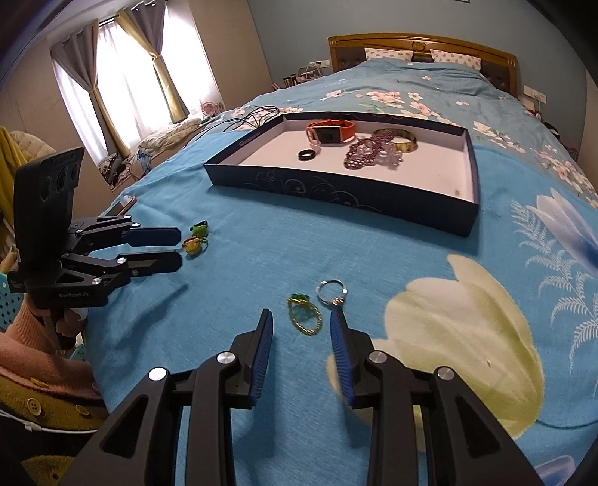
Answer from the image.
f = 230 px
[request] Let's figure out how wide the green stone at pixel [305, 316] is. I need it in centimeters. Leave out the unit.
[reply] 1.8
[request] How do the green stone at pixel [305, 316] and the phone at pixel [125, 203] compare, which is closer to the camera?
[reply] green stone
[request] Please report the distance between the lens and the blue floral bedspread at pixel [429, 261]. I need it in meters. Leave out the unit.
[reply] 0.138
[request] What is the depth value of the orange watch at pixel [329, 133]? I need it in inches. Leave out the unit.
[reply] 10.7
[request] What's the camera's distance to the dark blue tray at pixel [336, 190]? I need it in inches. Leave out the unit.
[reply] 7.2
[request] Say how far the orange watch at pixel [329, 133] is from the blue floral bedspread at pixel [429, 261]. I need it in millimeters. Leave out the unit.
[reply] 220
